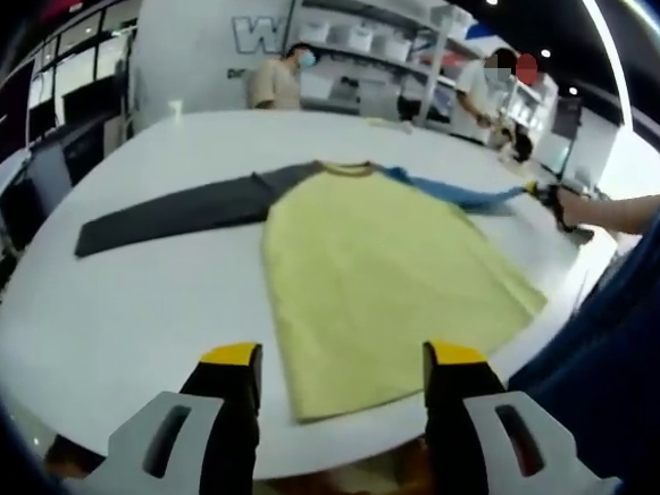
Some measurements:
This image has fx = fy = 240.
the spot at <332, 277> depth value = 25.4 cm.
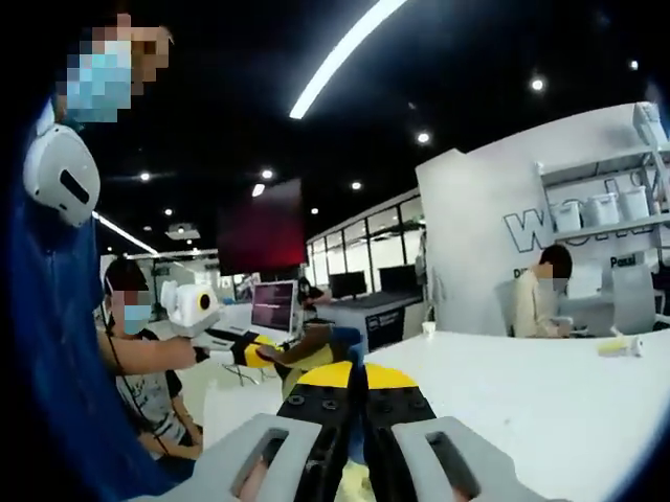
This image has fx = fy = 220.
the spot at <273, 104> depth value = 179.2 cm.
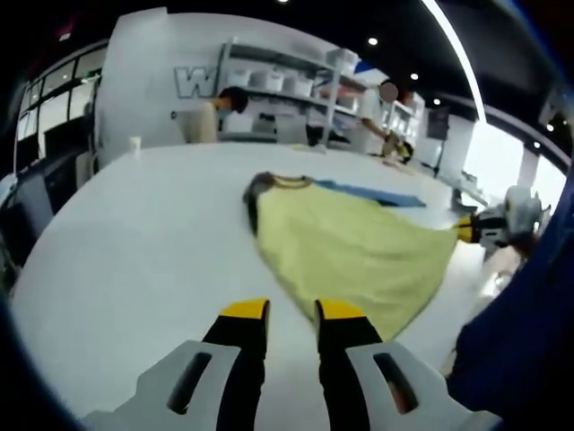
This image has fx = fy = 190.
the spot at <274, 183> depth value = 46.7 cm.
